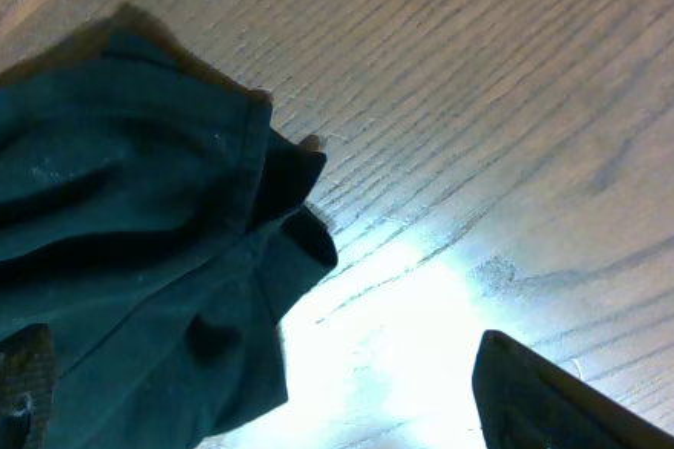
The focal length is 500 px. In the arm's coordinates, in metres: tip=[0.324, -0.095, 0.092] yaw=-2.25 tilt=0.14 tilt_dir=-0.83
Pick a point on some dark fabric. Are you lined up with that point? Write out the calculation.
Dark fabric: pixel (97, 213)
Going straight down, the gripper lands at: (261, 200)
Gap right in the picture ≈ -0.062 m
Gap up in the picture ≈ -0.005 m
Picture right, in the arm's axes = (cos(yaw), sin(yaw)) = (cos(-2.25), sin(-2.25)) = (-0.628, -0.778)
Picture up, in the arm's axes = (-sin(yaw), cos(yaw)) = (0.778, -0.628)
Move = gap right × picture right + gap up × picture up = -0.062 × (-0.628, -0.778) + (-0.005) × (0.778, -0.628) = (0.035, 0.051) m
Target = tip + move = (0.324, -0.095) + (0.035, 0.051) = (0.359, -0.044) m
Length of the move = √(0.035² + 0.051²) = 0.062 m
Lined up (within 0.02 m)? 0.062 ≥ 0.02, so no
